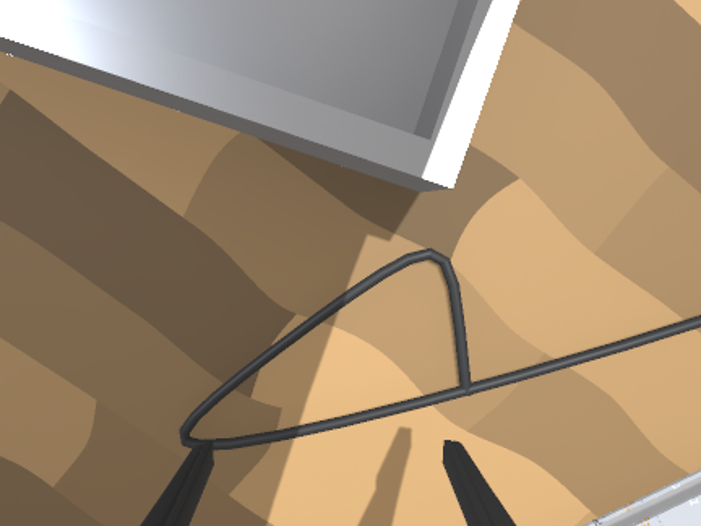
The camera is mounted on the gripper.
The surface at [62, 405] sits 6.1 inches from the camera.
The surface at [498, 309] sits 6.0 inches from the camera.
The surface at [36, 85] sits 5.6 inches from the camera.
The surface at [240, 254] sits 5.9 inches from the camera.
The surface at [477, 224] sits 5.9 inches from the camera.
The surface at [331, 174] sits 5.8 inches from the camera.
